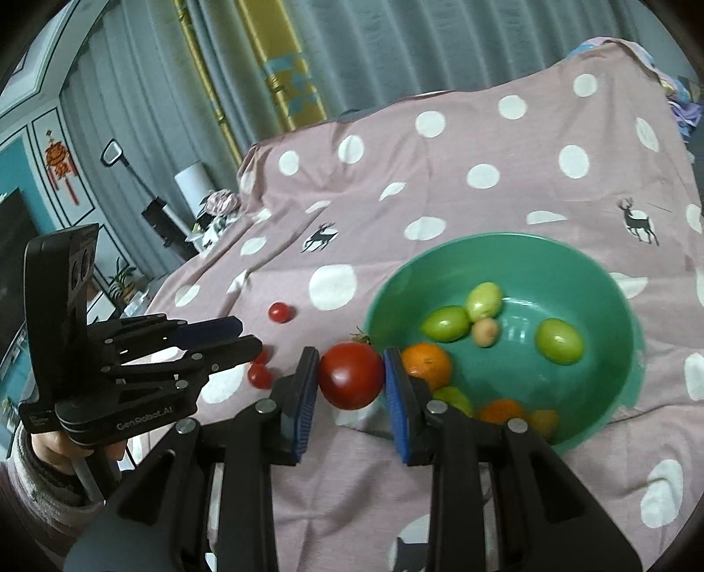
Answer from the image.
From where this photo was taken, how far away is the large red tomato located at (350, 375)?
108 millimeters.
From where this photo was taken, how far away is the orange located at (425, 366)?
194 millimeters.
From where this photo was taken, how far away is the small pale peach-coloured fruit located at (485, 331)?
219 millimeters.
From where this photo was taken, how far away is point (521, 319)?
230 millimeters.
From where this photo was taken, how far away is point (204, 140)?
1092 millimeters.
From where this photo was taken, how far away is point (349, 463)?
152 millimeters.
